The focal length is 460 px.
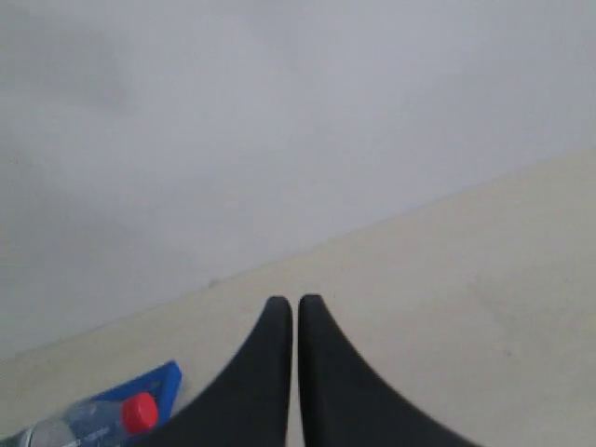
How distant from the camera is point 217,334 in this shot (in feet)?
1.90

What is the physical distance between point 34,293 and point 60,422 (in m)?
0.36

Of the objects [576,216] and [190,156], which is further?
[190,156]

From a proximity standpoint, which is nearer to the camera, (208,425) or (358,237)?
(208,425)

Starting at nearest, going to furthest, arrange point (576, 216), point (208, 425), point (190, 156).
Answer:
point (208, 425), point (576, 216), point (190, 156)

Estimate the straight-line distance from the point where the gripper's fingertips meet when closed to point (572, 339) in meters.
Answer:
0.34

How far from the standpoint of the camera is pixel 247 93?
24.58 inches

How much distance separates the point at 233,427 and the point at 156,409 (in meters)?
0.42

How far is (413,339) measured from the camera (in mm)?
442

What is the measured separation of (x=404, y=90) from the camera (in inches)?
24.67

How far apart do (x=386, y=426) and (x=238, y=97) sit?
1.952 ft

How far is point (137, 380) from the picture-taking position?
51.7 centimetres

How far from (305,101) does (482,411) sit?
428 millimetres

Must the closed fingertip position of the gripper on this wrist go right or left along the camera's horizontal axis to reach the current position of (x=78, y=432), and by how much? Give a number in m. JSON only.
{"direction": "left", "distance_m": 0.196}

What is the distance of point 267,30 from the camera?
0.59 meters

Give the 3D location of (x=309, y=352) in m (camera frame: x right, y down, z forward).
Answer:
(0.003, 0.029, 0.091)

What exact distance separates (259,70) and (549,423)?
1.624 feet

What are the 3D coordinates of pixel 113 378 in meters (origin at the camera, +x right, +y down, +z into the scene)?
(-0.230, 0.219, 0.580)

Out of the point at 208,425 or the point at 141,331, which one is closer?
the point at 208,425

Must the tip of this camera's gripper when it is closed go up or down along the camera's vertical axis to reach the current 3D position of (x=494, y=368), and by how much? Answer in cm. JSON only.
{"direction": "down", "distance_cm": 10.1}

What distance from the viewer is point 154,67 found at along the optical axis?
60.9 centimetres

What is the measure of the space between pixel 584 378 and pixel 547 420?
4.6cm

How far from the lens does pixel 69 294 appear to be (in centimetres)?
73.2

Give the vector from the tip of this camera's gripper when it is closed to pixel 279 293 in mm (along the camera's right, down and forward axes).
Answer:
(-24, 87, 494)

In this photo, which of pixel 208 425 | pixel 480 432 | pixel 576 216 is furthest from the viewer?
pixel 576 216

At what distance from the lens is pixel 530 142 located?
656 mm

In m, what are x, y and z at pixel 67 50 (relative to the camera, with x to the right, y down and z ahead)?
(-0.296, -0.197, 0.599)
